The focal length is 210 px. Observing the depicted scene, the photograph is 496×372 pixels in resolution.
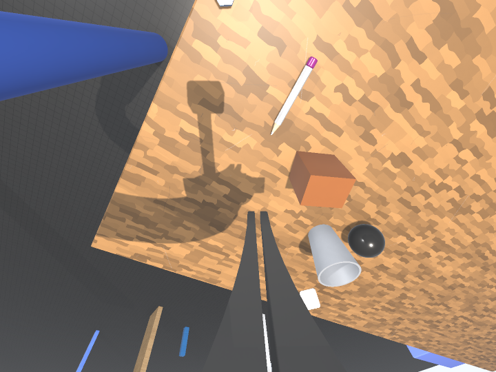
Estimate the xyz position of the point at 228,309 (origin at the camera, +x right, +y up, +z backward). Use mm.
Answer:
(-8, -53, -90)

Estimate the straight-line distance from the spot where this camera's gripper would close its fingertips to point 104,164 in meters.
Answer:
1.115

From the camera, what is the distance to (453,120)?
0.279 metres

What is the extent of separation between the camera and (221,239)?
38.4 cm

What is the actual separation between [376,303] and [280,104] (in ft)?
1.938

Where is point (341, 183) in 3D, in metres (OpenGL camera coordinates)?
(0.110, 0.003, -0.246)

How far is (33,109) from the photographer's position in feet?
2.812

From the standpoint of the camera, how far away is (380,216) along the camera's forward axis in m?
0.373

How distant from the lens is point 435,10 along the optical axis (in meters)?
0.211

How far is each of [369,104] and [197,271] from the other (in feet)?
1.365

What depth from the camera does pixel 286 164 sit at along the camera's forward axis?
302 millimetres

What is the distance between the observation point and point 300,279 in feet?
1.545

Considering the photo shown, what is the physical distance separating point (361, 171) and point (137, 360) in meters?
2.089

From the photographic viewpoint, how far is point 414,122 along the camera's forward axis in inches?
10.92

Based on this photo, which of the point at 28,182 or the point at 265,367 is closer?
the point at 265,367

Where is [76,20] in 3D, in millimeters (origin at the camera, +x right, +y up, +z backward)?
(-581, 562, -709)

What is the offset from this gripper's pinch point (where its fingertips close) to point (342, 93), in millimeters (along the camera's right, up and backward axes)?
(107, 132, -97)

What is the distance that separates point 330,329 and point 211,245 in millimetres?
2533

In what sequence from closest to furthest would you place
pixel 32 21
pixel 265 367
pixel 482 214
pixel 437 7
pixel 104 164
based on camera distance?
pixel 265 367 < pixel 437 7 < pixel 32 21 < pixel 482 214 < pixel 104 164

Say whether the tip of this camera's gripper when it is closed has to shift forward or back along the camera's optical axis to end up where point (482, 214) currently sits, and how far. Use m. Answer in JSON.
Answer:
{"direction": "forward", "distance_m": 0.231}

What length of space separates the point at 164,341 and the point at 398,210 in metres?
2.663

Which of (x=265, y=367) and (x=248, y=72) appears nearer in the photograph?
(x=265, y=367)

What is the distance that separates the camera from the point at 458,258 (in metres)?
0.460

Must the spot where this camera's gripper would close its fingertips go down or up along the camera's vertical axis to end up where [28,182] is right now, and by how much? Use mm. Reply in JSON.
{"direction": "up", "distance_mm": 39}

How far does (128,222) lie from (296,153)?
29.2 centimetres

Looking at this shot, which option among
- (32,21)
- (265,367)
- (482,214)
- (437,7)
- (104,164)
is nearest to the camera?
(265,367)

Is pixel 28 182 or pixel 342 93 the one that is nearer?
pixel 342 93
